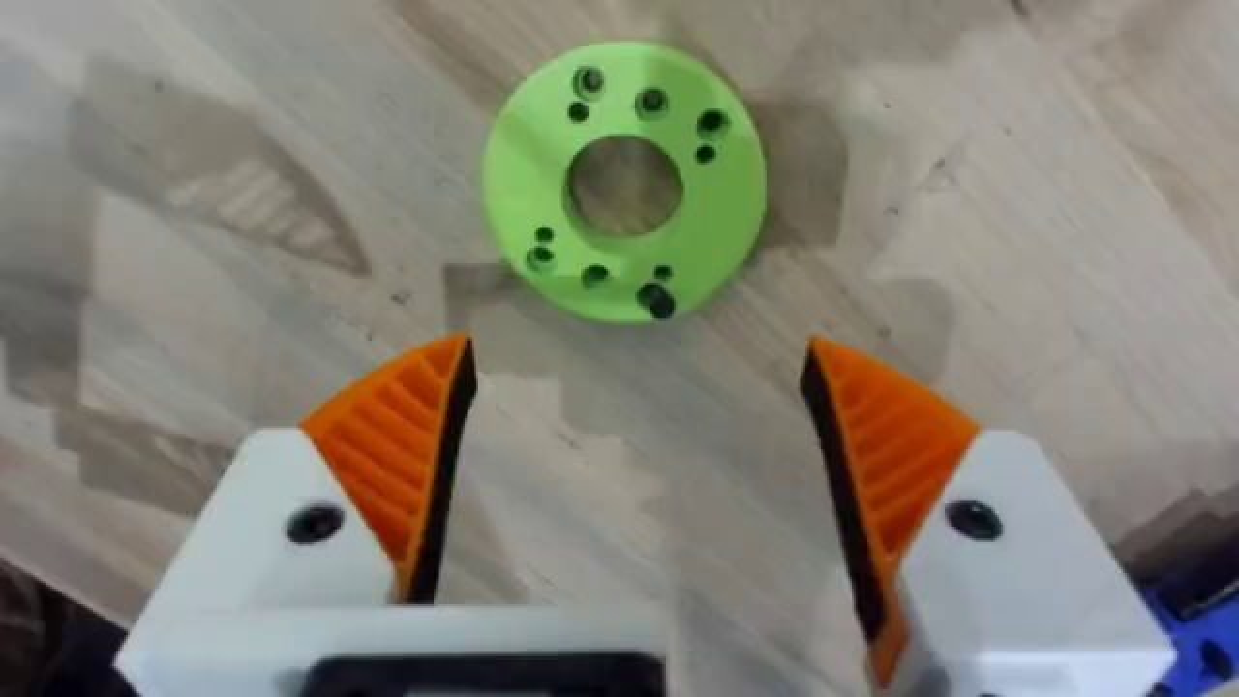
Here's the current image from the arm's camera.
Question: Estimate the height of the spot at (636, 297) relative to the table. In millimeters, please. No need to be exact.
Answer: 18 mm

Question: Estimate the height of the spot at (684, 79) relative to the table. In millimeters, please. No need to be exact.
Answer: 19 mm

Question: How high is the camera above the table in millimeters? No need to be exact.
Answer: 235 mm

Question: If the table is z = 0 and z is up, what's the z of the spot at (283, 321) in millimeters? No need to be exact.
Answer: 0 mm

